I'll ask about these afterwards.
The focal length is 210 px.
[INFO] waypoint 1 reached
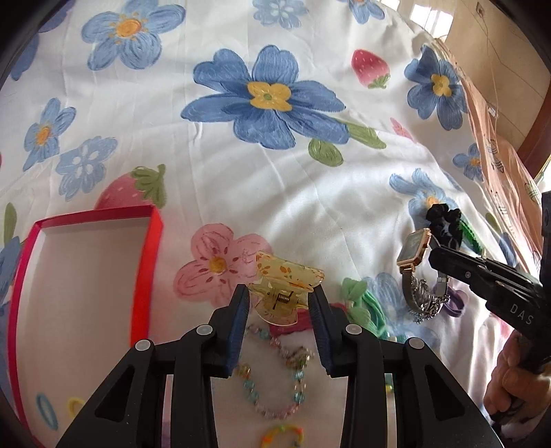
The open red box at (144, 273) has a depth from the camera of 0.13 m.
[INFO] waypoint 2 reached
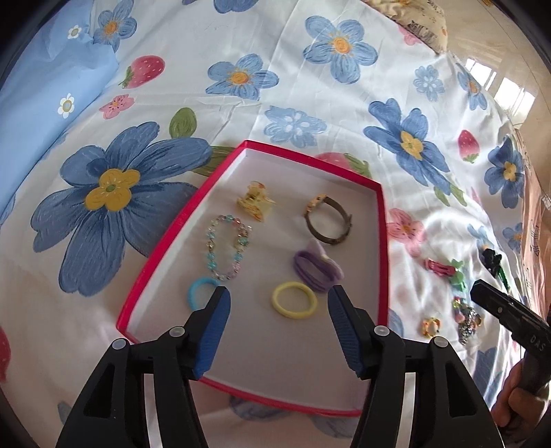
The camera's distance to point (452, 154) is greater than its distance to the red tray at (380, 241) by 0.23 m.
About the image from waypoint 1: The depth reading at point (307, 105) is 0.30 m.
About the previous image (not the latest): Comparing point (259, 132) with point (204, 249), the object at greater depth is point (259, 132).
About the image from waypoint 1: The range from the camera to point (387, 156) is 0.28 m.
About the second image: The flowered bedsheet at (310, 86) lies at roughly 0.38 m from the camera.
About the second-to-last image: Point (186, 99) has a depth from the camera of 0.26 m.
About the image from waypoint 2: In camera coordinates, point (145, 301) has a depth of 0.16 m.
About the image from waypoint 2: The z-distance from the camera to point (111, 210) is 0.20 m.
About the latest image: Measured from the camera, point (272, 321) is 0.18 m away.
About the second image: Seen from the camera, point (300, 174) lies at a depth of 0.30 m.
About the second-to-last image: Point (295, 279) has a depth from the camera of 0.12 m.
